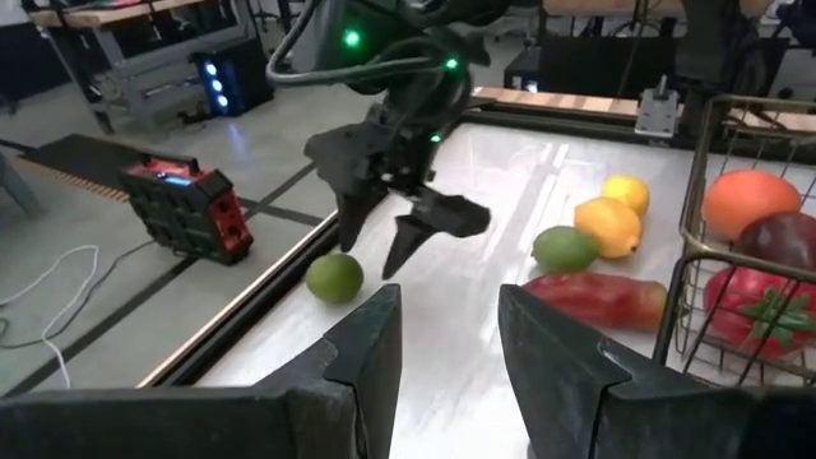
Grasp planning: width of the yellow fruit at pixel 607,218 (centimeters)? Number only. 4.4
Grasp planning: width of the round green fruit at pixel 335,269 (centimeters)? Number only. 5.3
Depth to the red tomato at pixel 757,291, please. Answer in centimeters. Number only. 29.5
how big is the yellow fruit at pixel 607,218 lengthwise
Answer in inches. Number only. 2.6
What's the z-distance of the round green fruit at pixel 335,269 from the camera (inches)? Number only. 15.1
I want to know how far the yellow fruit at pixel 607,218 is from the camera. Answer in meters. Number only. 0.405
